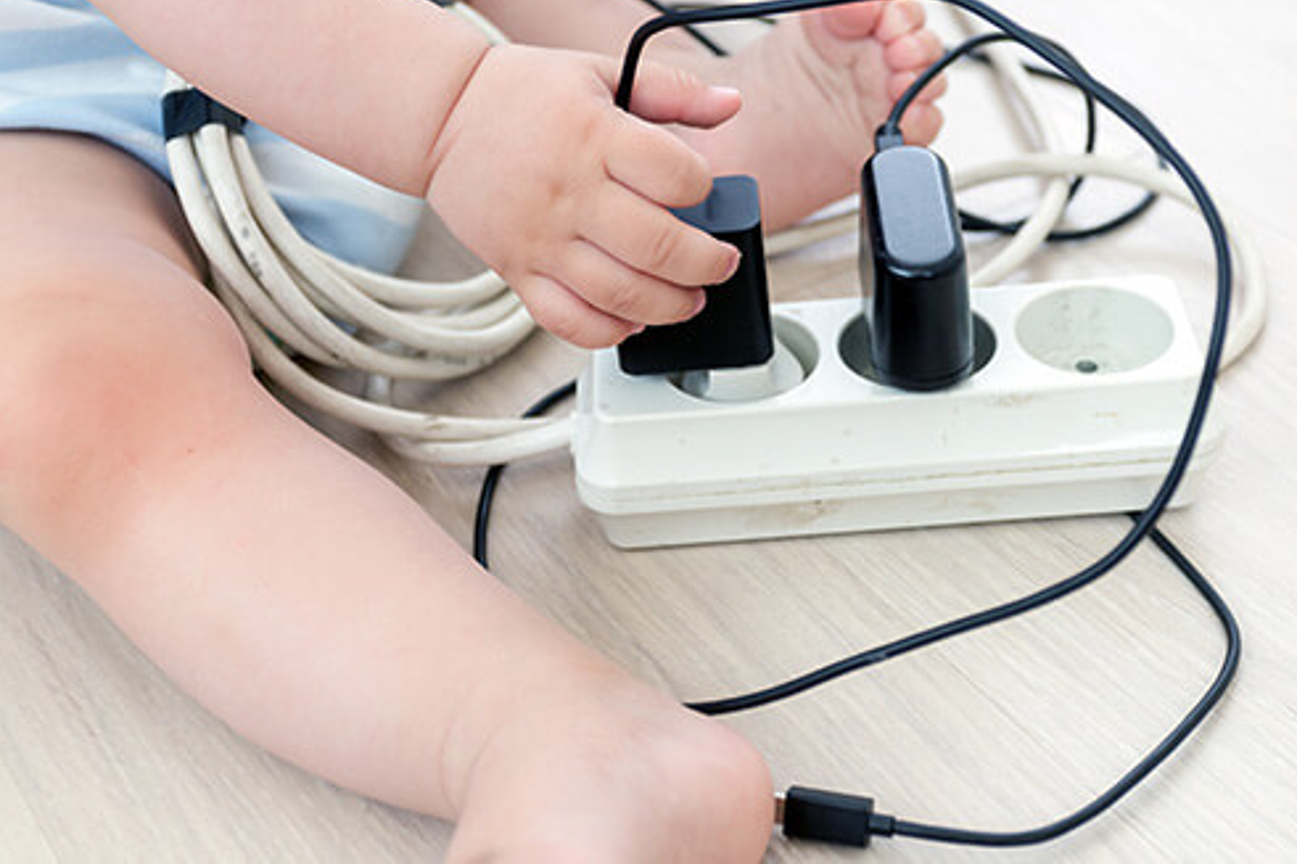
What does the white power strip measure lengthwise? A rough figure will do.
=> 7 in
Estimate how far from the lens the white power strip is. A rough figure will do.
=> 26 in
